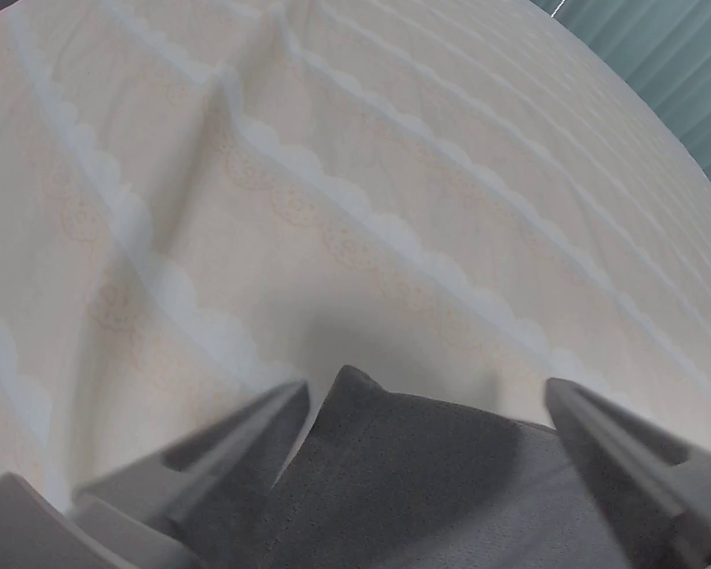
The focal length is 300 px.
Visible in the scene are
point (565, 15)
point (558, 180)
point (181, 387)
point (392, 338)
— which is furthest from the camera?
point (565, 15)

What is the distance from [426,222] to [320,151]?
0.212 feet

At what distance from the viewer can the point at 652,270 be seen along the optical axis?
0.621 ft

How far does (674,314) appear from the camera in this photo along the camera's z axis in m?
0.179

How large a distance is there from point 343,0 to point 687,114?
58.37 inches

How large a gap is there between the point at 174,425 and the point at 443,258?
0.417 ft

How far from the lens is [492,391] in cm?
12.1

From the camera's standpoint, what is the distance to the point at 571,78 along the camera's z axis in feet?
1.039

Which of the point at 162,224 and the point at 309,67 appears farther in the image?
the point at 309,67

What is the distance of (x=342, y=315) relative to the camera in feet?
0.389

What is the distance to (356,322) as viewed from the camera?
0.390 feet

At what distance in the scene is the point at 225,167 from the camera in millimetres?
127

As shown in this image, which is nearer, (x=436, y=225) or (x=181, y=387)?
(x=181, y=387)

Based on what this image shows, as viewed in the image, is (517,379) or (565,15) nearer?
(517,379)

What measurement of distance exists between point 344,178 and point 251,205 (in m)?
0.045

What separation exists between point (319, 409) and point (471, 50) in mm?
344

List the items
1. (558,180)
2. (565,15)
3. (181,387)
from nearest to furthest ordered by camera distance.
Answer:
1. (181,387)
2. (558,180)
3. (565,15)

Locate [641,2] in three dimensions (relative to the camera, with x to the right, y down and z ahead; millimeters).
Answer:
(988, -1010, 446)

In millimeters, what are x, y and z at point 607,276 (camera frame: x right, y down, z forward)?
(178, 0, 167)

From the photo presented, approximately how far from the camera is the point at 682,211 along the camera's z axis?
11.03 inches

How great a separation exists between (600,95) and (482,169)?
0.449 meters

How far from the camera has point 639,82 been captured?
0.673 metres

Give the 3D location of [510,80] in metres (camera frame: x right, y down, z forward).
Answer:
(0.152, -0.209, 0.235)
